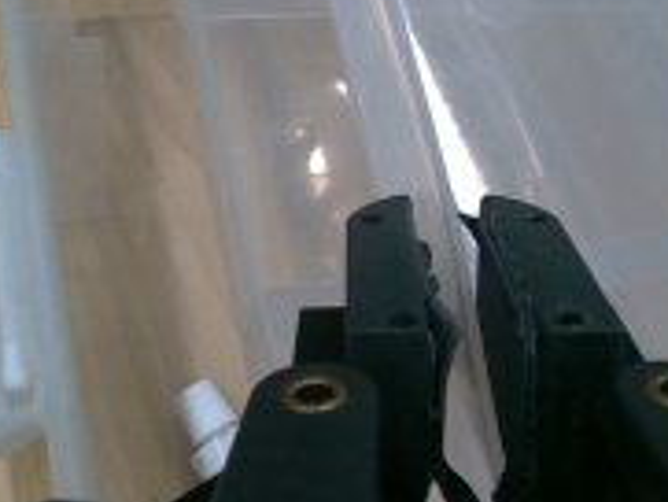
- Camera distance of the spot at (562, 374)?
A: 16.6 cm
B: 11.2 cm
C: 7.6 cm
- C
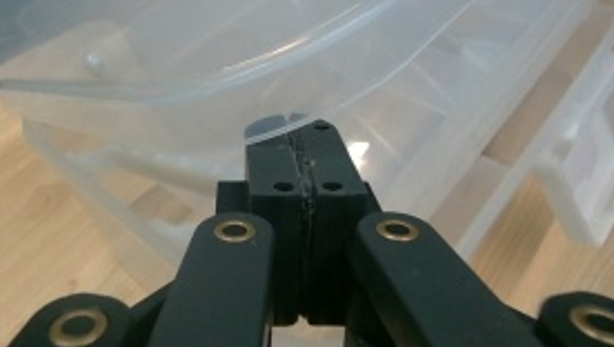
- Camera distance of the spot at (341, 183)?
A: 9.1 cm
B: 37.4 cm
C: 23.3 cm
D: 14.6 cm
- A
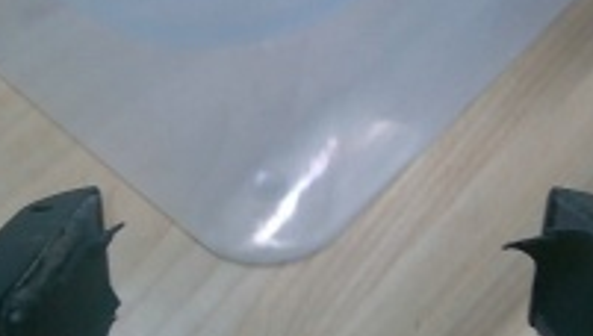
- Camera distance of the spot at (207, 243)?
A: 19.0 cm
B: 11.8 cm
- A
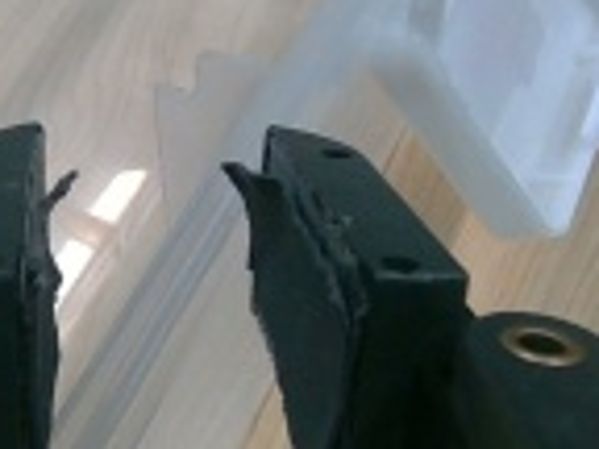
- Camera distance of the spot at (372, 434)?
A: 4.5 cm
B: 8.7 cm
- B
